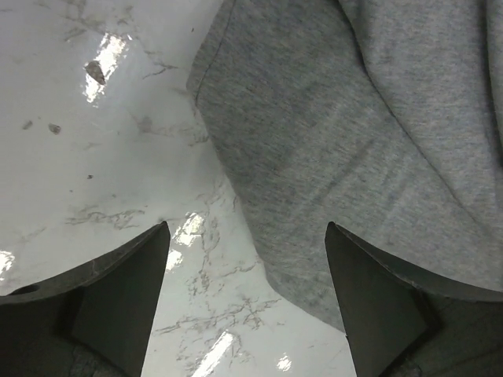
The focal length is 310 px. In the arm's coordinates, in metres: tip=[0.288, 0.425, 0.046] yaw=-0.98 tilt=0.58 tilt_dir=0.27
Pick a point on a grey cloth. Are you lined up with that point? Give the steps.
Grey cloth: at (351, 113)
Where the gripper would land: (235, 208)
Error right in the picture ~ 0.067 m
Error up in the picture ~ 0.053 m
Picture right, in the arm's axes = (cos(yaw), sin(yaw)) = (cos(-0.98), sin(-0.98)) = (0.557, -0.830)
Picture up, in the arm's axes = (-sin(yaw), cos(yaw)) = (0.830, 0.557)
Move = error right * picture right + error up * picture up = 0.067 * (0.557, -0.830) + 0.053 * (0.830, 0.557) = (0.081, -0.026) m
Target = tip + move = (0.288, 0.425) + (0.081, -0.026) = (0.369, 0.399) m
Length of the move = sqrt(0.081**2 + (-0.026)**2) = 0.085 m
Lined up (within 0.02 m)? 0.085 >= 0.02, so no
